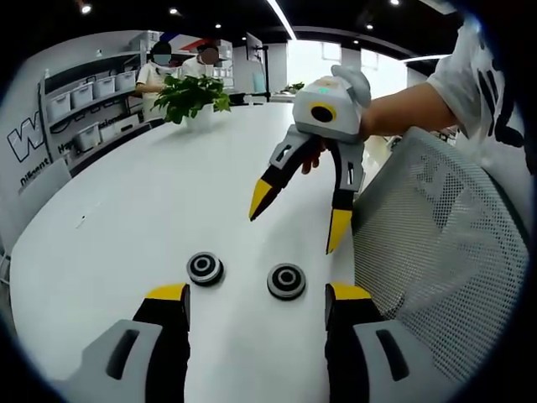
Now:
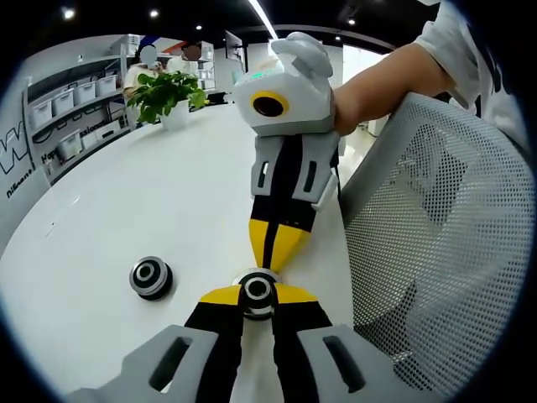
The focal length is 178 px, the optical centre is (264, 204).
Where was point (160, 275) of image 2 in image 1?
[215, 267]
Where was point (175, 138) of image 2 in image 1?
[203, 141]
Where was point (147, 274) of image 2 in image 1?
[204, 265]
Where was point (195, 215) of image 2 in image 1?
[235, 218]
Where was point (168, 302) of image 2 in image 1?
[219, 287]
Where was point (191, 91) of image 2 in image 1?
[217, 96]
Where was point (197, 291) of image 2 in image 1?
[243, 279]
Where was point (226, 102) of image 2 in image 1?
[246, 103]
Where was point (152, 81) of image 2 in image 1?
[178, 83]
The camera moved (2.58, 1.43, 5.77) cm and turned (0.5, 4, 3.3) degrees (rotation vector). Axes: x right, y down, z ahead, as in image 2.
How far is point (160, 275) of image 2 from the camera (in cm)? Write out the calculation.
Match in image 1: (215, 267)
Lens distortion: too large to triangulate
Estimated depth ≈ 12.7 cm
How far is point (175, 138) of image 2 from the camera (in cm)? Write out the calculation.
Match in image 1: (203, 141)
Lens distortion: too large to triangulate
Estimated depth ≈ 53.5 cm
